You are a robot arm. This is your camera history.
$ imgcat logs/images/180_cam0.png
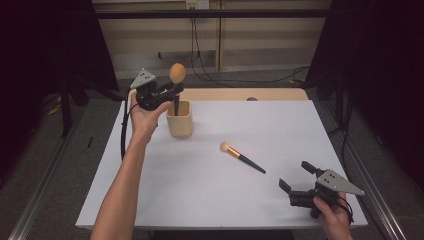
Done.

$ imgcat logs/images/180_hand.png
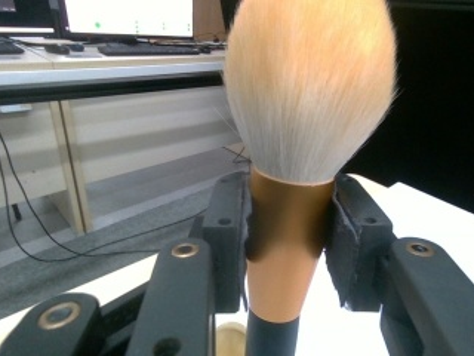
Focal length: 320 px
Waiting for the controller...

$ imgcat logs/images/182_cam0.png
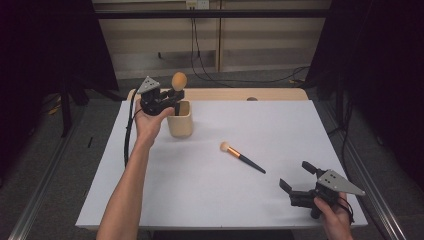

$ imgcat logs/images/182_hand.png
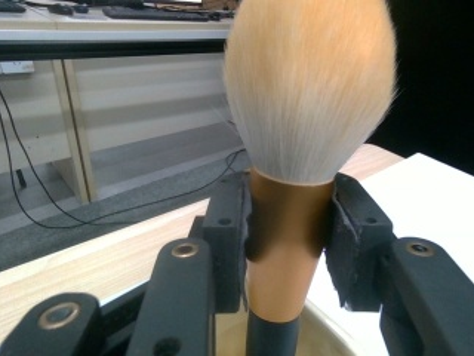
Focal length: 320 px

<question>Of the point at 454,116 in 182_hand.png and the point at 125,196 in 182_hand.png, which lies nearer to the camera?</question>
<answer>point at 454,116 in 182_hand.png</answer>
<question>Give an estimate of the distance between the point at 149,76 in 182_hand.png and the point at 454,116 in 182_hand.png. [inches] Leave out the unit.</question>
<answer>46.0</answer>
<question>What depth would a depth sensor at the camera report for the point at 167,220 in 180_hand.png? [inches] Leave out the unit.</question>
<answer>62.9</answer>
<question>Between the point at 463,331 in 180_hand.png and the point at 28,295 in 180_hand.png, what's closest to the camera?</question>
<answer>point at 463,331 in 180_hand.png</answer>
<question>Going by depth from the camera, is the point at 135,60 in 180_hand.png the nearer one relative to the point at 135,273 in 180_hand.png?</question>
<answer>No.</answer>
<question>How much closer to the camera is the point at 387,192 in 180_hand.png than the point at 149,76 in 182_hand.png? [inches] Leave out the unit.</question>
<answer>31.6</answer>
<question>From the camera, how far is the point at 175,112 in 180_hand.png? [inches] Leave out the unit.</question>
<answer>60.3</answer>
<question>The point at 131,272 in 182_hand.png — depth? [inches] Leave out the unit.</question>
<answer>12.6</answer>
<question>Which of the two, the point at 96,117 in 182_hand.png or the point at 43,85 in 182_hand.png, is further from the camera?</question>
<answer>point at 96,117 in 182_hand.png</answer>
